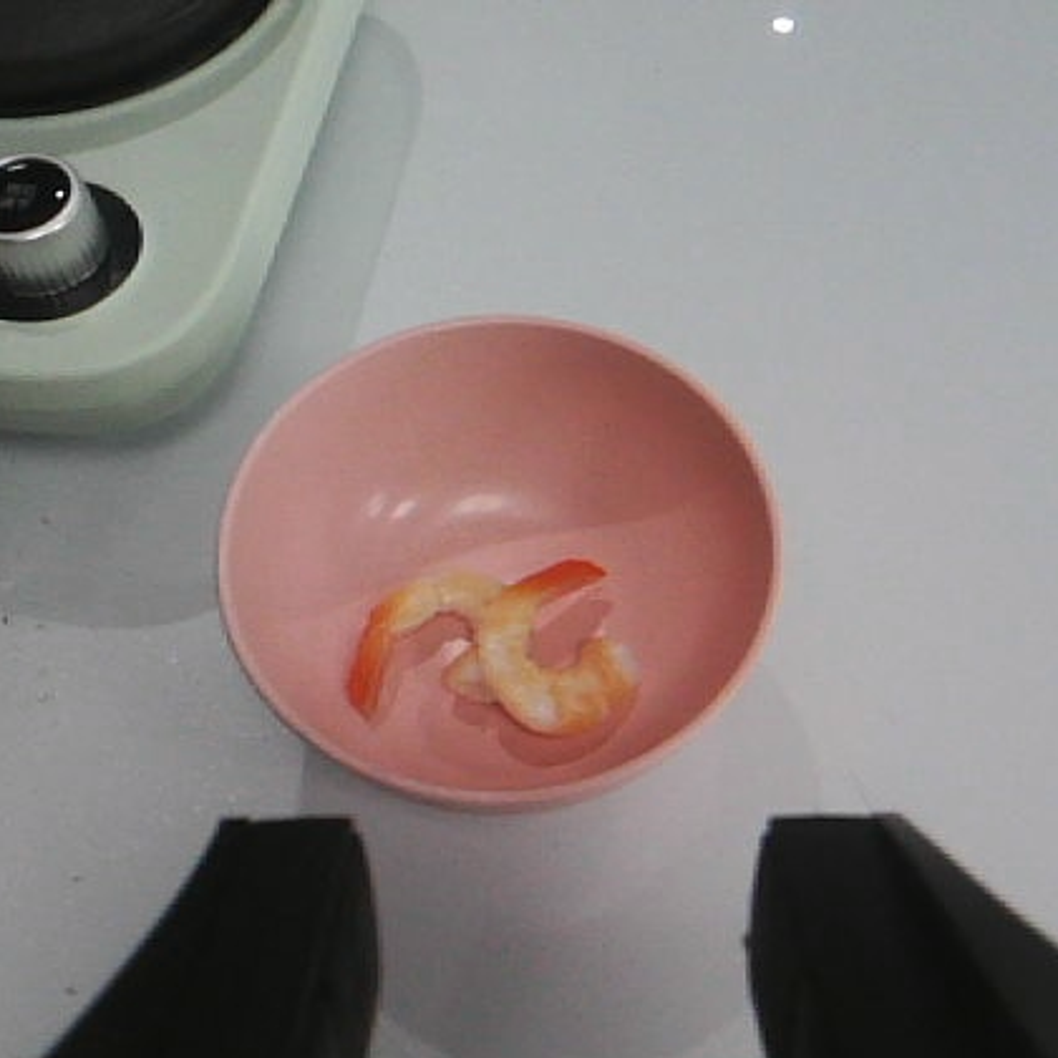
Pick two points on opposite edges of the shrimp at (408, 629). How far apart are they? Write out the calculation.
True size ≈ 4.7 cm
Edges: (346, 685), (472, 572)
Apparent size = √((472 - 346)² + (685 - 572)²) = 169 px
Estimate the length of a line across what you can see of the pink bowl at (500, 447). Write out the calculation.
True size ≈ 13.0 cm
Edges: (220, 563), (777, 563)
Apparent size = 777 - 220 = 557 px
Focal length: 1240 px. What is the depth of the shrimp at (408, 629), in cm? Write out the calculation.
Depth = focal length · true size / apparent size = 1240 · 4.7 / 169 = 34.5 cm
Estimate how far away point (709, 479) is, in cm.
31.9
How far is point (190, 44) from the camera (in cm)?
36.9
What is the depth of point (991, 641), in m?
0.345
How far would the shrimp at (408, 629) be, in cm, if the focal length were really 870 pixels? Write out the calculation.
Depth = focal length · true size / apparent size = 870 · 4.7 / 169 = 24.2 cm
